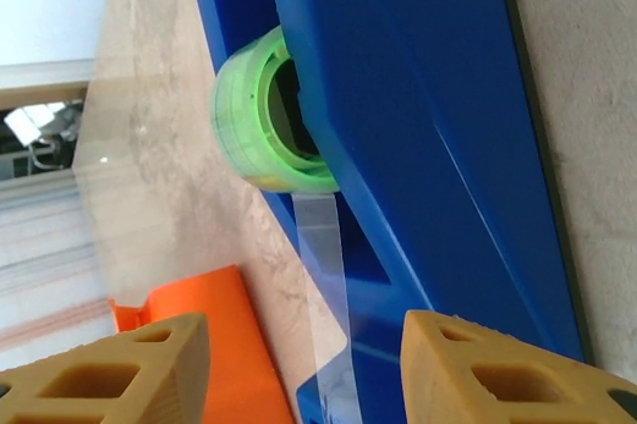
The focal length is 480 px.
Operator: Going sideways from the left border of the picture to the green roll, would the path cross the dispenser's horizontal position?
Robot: No.
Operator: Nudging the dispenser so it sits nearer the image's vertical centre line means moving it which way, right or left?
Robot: Left.
